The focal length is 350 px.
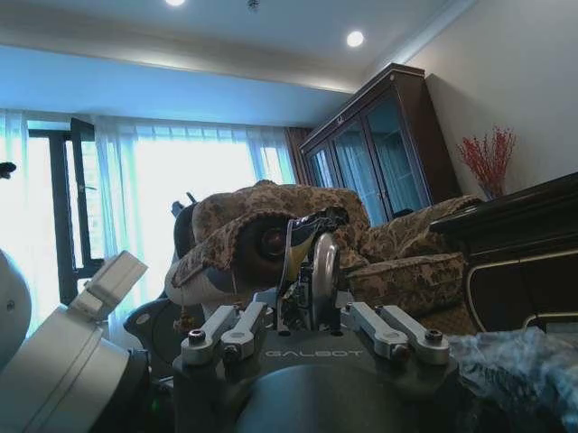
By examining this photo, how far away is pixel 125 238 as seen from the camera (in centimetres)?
322.0

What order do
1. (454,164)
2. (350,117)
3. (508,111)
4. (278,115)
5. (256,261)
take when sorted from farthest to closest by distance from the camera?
(278,115)
(350,117)
(454,164)
(508,111)
(256,261)

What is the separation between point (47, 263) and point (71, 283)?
0.855 feet

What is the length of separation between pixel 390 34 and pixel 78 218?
131.15 inches

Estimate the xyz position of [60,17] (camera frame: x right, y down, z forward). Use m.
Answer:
(-1.586, -1.425, 2.465)

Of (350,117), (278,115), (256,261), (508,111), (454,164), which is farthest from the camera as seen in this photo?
(278,115)

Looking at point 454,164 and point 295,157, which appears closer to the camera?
point 454,164

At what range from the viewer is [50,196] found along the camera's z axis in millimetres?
3166

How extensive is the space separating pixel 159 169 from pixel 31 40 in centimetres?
145.0

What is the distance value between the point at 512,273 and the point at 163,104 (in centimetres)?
334.4

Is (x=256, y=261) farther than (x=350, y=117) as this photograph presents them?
No

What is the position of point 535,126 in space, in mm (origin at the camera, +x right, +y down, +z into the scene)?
(1742, -648, 2442)

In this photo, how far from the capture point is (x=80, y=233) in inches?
123.39

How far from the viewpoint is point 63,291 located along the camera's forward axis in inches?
117.40

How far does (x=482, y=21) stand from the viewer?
2.709 metres

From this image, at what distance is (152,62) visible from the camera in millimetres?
2722

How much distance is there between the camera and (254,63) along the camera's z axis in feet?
10.477

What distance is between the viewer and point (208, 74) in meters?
2.953

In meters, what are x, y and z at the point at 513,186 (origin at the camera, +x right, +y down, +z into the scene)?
(1.659, -0.241, 2.550)

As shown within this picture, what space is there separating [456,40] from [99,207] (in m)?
3.437

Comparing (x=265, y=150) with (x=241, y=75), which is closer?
(x=241, y=75)

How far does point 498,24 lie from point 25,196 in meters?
3.975

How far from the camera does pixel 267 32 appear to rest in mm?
2966
